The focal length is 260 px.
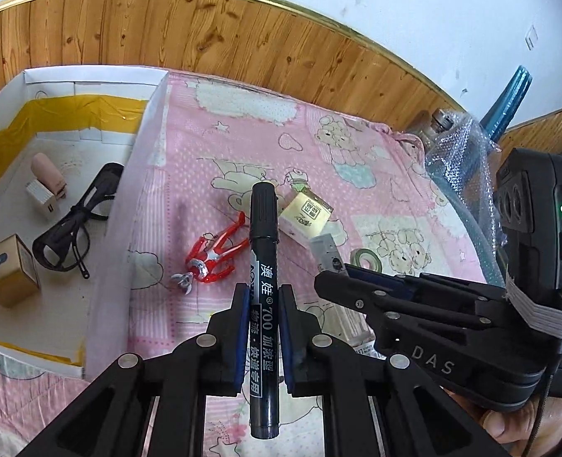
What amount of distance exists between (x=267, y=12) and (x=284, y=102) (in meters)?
0.203

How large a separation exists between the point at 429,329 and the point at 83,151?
413mm

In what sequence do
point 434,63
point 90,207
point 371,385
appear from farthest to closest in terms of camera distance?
1. point 434,63
2. point 90,207
3. point 371,385

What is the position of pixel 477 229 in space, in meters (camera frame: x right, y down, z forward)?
(0.624, 0.007, 0.631)

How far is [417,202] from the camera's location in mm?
528

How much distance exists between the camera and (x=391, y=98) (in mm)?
596

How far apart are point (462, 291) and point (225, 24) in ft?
1.759

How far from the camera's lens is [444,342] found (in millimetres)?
77

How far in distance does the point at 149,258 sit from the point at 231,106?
0.346 m

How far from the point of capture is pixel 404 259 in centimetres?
39.7

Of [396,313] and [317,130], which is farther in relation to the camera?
[317,130]

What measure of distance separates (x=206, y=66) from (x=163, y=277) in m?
0.436

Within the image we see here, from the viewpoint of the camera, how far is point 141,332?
0.193 metres

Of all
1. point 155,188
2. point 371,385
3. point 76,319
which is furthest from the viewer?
point 155,188

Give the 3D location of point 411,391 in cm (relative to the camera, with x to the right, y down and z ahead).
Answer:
(3.8, 4.6, 5.5)

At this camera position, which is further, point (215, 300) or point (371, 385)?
point (215, 300)

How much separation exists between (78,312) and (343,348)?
234 millimetres

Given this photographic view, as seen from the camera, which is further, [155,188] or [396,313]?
[155,188]

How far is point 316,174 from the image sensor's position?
427 mm

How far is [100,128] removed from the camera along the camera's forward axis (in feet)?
0.886

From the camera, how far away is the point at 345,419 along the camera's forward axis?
0.161 feet

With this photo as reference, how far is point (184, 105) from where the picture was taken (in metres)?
0.397

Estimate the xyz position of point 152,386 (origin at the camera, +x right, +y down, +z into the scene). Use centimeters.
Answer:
(-3.9, 5.0, 6.1)
